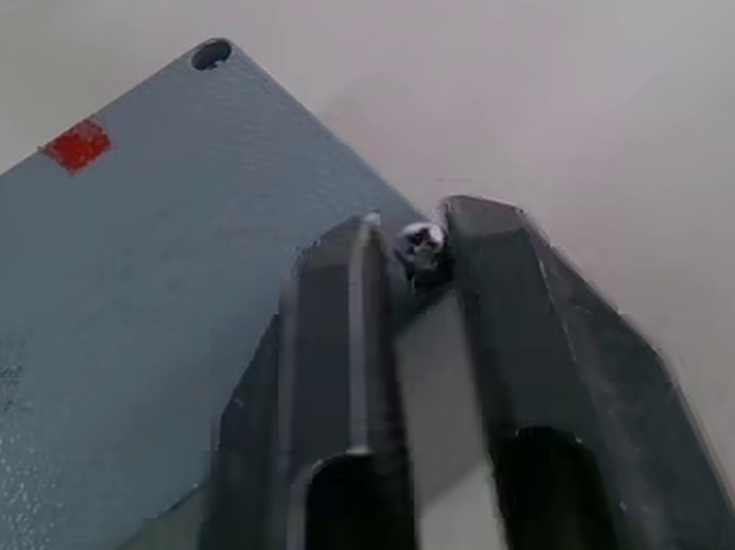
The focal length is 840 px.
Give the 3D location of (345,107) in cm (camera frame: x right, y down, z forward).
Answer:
(-0.5, -4.0, 19.4)

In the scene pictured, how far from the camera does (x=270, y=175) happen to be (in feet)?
0.40

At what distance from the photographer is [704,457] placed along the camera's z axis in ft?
0.22

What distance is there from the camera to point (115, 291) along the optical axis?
0.12 metres

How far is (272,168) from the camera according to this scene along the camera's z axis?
0.403 ft

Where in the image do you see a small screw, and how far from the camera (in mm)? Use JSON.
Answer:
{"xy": [419, 255], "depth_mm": 107}

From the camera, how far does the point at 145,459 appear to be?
10.1 centimetres

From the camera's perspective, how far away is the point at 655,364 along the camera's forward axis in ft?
0.24

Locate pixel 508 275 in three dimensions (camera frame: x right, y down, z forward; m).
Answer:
(0.014, 0.000, 0.083)

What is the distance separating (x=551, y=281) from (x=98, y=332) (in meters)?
0.06

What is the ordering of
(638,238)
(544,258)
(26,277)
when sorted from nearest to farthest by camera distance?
(544,258) < (26,277) < (638,238)

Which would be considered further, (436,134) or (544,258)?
(436,134)

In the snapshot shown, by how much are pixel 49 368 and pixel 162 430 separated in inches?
0.77

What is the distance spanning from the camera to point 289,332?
0.09 meters

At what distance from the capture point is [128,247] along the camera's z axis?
0.12 metres

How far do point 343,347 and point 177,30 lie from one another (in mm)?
163

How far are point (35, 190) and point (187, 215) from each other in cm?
2.8

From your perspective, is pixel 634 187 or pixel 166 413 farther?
pixel 634 187
